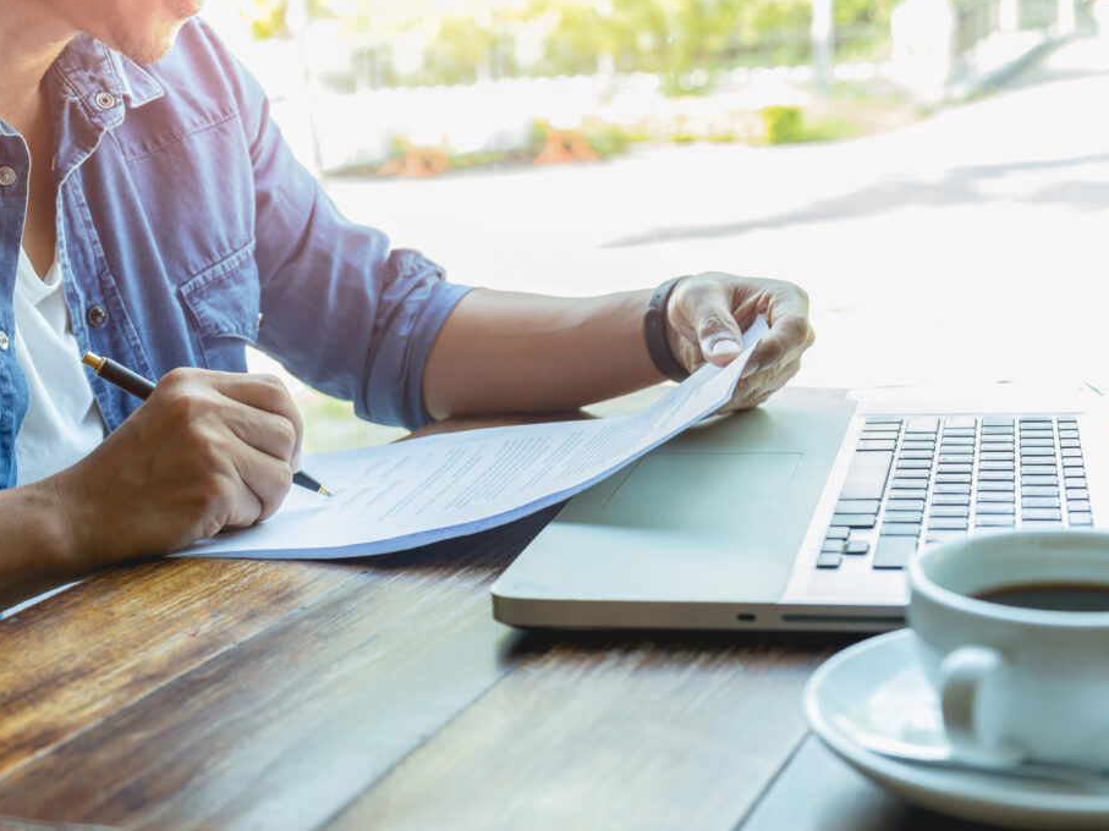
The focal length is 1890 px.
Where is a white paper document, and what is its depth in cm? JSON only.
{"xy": [465, 479], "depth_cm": 83.5}
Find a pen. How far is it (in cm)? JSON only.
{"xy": [148, 385], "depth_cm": 86.2}
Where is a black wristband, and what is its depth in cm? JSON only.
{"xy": [660, 333], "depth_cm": 97.9}
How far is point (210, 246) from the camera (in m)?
1.032
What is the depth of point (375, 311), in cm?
106.0
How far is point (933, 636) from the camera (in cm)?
57.0
